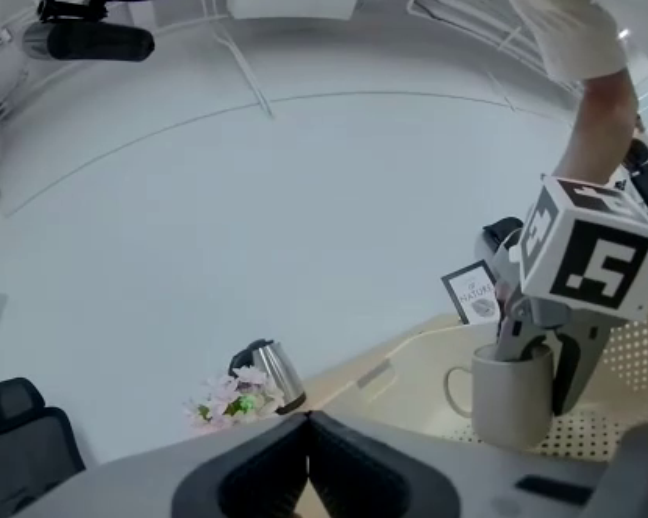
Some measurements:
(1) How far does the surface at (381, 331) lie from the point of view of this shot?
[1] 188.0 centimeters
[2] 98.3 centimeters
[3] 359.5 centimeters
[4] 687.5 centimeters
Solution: 2
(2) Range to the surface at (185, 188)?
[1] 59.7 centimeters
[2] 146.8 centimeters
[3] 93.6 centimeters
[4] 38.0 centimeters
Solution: 3
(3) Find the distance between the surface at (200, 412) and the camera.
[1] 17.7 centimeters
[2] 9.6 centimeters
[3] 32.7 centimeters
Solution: 3
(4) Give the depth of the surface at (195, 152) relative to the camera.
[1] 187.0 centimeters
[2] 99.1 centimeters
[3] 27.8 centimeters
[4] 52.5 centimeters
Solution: 2
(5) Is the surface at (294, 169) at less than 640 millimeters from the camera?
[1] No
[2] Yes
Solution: 1
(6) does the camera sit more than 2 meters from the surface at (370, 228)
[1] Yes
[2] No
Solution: 2
